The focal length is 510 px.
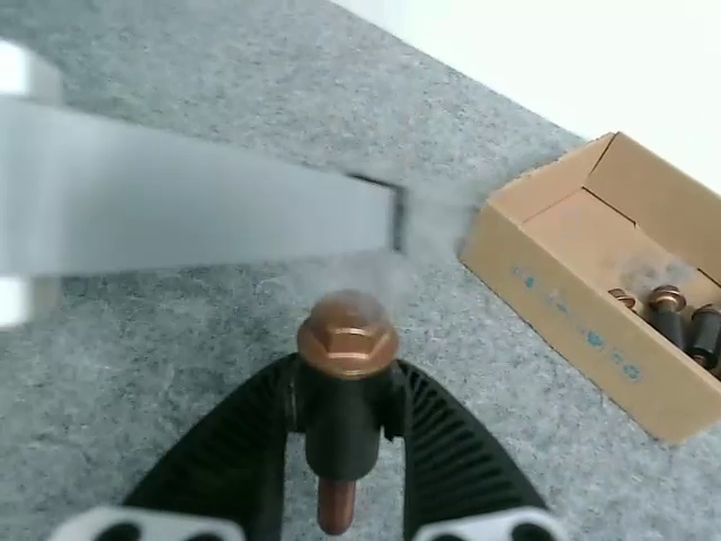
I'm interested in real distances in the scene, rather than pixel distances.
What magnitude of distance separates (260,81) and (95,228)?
0.360 meters

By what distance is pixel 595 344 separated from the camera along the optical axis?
0.263 m

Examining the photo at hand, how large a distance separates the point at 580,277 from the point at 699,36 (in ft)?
0.820

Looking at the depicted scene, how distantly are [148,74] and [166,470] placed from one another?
0.372 meters

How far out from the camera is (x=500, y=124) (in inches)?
17.22

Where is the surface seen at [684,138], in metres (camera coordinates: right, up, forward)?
(0.250, 0.107, 0.411)

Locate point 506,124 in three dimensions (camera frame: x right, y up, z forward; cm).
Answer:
(11.4, 12.6, 43.9)

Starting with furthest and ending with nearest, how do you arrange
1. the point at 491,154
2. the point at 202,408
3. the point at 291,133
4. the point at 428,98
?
the point at 428,98 → the point at 491,154 → the point at 291,133 → the point at 202,408

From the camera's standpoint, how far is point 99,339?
23.6 cm

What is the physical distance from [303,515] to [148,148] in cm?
16.8

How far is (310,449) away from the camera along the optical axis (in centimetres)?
12.1

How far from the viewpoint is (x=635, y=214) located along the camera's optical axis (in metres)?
0.372

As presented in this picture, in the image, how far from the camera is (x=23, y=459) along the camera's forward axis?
0.197 m

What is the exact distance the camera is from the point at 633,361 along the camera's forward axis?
9.87 inches

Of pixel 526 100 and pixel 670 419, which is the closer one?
pixel 670 419

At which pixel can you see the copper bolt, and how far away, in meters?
(348, 335), 0.109 meters

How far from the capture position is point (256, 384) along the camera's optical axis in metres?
0.110

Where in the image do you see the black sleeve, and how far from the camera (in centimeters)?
(338,434), 11.5 centimeters

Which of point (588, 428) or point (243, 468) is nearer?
point (243, 468)
